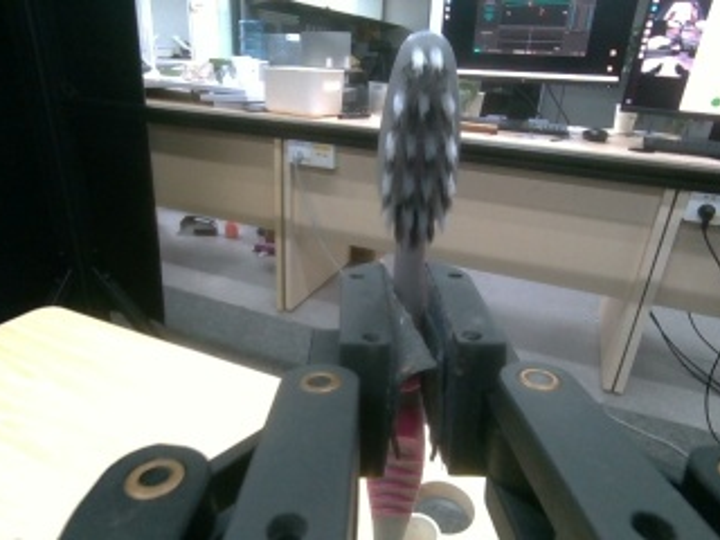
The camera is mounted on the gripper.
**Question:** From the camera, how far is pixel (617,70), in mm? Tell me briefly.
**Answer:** The camera sees pixel (617,70) at a depth of 1536 mm.

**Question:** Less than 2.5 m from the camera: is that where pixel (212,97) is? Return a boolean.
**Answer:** True

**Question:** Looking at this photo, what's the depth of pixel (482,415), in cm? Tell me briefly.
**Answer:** In this image, the depth of pixel (482,415) is roughly 7.8 cm.

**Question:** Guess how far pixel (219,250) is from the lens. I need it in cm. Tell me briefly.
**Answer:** Pixel (219,250) lies at roughly 242.1 cm from the camera.

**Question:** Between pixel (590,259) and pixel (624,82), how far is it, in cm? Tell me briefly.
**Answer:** Pixel (624,82) and pixel (590,259) sit about 56.1 cm from each other.

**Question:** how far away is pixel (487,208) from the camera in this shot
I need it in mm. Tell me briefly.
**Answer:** Relative to the camera, pixel (487,208) sits at a depth of 1485 mm.

